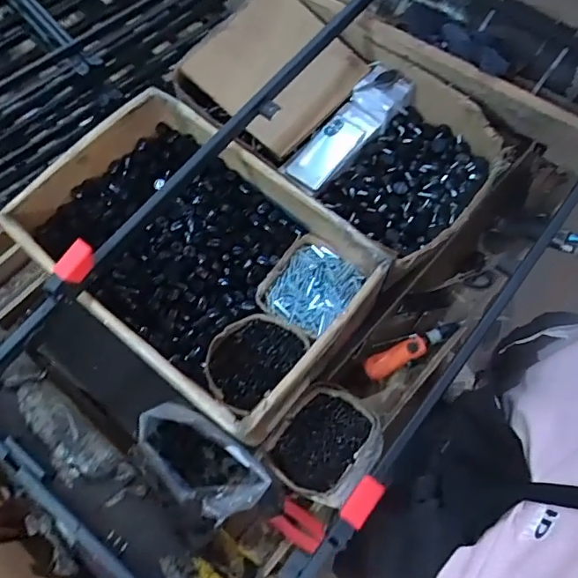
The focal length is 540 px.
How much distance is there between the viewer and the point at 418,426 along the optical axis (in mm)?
681

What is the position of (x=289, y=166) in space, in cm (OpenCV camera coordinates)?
(0.1, -21.8, 95.2)

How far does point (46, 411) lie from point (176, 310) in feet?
0.89

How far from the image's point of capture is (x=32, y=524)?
66.1 cm

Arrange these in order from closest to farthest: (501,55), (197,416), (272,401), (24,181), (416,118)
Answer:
(272,401) < (197,416) < (501,55) < (416,118) < (24,181)

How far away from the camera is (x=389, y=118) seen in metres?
1.00

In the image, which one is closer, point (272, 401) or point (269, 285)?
point (272, 401)

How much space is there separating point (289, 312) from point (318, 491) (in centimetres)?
28.0

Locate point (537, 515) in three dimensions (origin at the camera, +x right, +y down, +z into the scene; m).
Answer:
(0.141, 0.128, 0.304)

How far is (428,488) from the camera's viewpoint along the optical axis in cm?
57.5

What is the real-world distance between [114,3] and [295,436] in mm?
2182

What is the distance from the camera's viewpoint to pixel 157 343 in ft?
2.88

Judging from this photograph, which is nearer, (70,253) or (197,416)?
(70,253)

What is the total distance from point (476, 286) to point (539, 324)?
1.960 ft

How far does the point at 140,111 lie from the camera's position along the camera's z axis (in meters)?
0.95

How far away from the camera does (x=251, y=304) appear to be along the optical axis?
2.945 ft

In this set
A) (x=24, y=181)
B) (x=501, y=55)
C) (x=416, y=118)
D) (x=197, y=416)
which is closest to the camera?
(x=197, y=416)

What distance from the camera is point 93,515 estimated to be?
25.83 inches

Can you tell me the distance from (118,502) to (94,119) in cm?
142.0

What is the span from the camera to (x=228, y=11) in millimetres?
1773

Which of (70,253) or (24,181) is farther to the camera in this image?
(24,181)

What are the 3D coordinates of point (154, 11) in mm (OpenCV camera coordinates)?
(-449, -930, 1791)

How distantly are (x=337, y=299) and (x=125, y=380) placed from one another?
40.2cm
